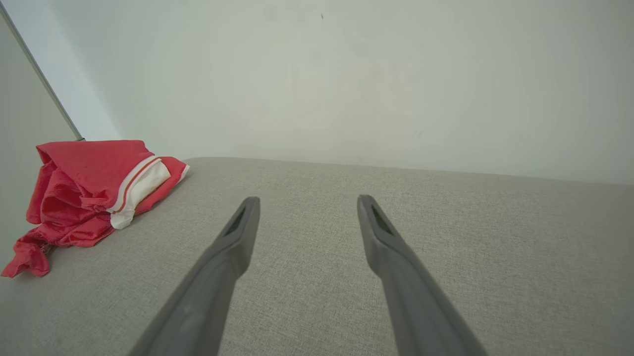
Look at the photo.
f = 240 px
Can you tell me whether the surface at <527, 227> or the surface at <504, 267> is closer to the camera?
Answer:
The surface at <504, 267>.
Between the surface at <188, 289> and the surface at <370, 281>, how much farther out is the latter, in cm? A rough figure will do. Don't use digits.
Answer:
Sixteen centimetres.
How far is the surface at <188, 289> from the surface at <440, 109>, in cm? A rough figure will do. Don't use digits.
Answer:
Fifty-four centimetres.
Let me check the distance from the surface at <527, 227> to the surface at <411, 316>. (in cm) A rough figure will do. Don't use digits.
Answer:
Twenty-seven centimetres.
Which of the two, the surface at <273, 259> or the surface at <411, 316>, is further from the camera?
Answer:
The surface at <273, 259>.
